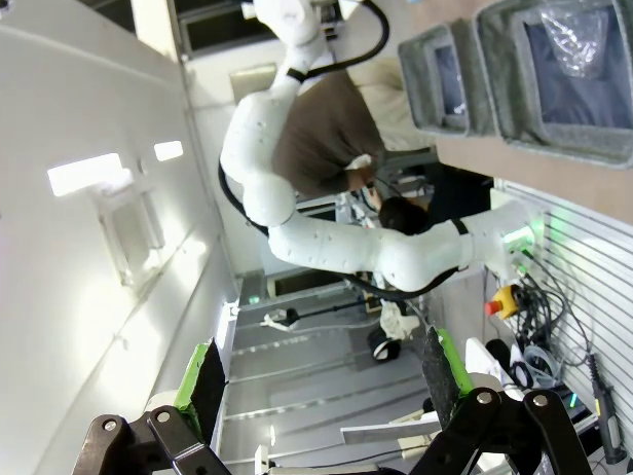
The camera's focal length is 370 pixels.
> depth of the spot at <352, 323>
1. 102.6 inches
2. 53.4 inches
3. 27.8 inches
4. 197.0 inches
4
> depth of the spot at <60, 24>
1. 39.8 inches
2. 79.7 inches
2
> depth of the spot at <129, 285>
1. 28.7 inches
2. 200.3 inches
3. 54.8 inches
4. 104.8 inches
4
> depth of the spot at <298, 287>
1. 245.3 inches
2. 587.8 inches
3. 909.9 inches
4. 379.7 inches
1
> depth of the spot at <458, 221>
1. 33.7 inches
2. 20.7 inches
1
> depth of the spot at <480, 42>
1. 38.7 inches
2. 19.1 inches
2
